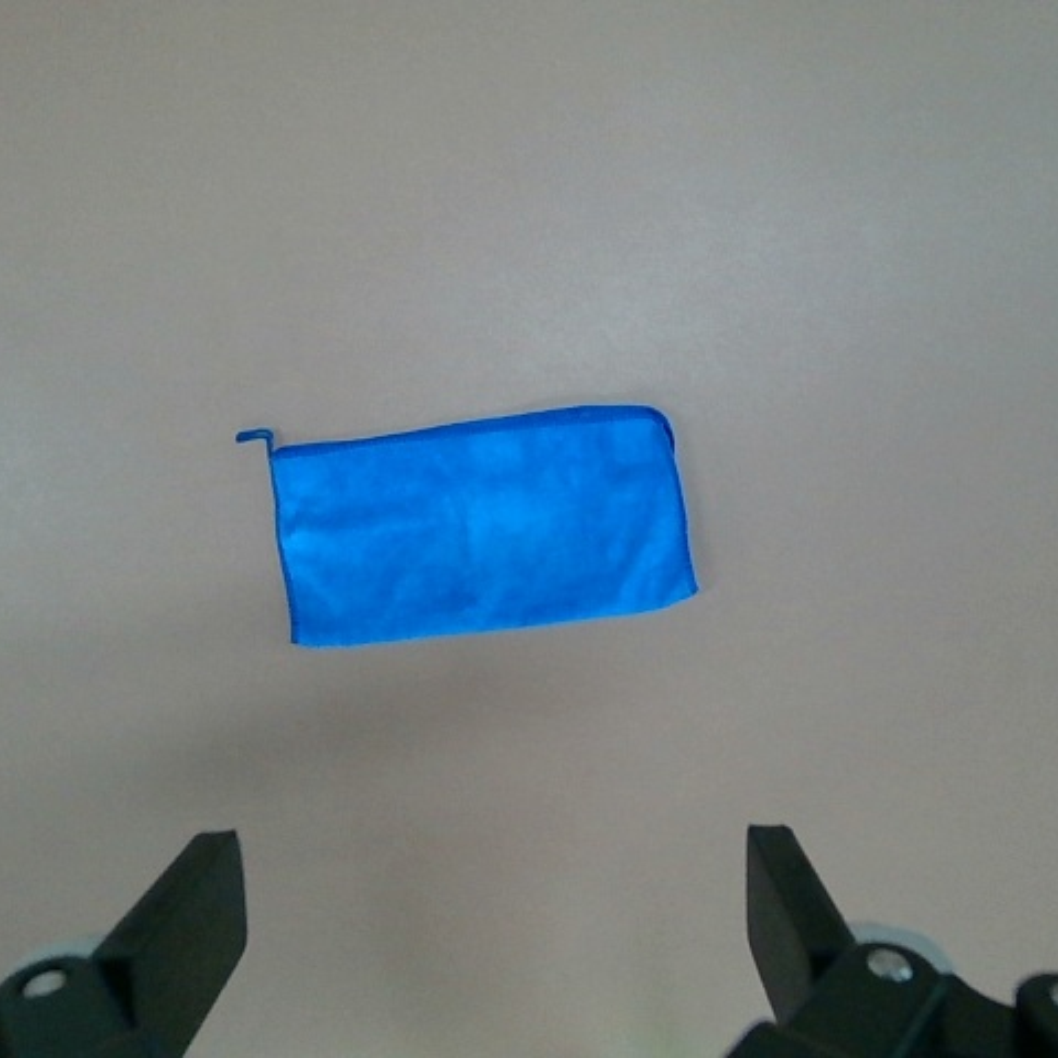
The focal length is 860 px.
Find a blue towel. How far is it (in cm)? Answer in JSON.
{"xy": [543, 516], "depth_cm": 62.5}
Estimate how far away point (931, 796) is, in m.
0.647
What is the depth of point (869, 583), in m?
0.628
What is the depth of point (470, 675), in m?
0.637
